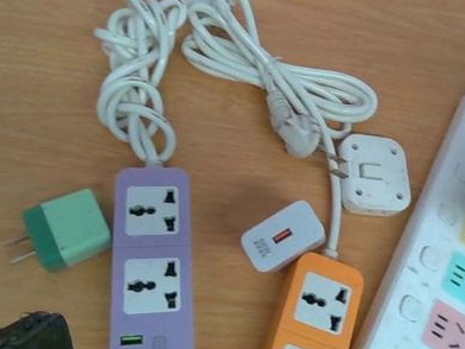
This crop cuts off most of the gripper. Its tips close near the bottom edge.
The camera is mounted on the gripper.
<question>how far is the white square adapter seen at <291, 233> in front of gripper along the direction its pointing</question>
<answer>Around 0.180 m.</answer>
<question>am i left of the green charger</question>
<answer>No.</answer>
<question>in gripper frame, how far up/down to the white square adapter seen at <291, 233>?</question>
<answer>Down 0.089 m.</answer>
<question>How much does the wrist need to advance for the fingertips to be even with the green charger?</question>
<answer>Around 0.176 m.</answer>
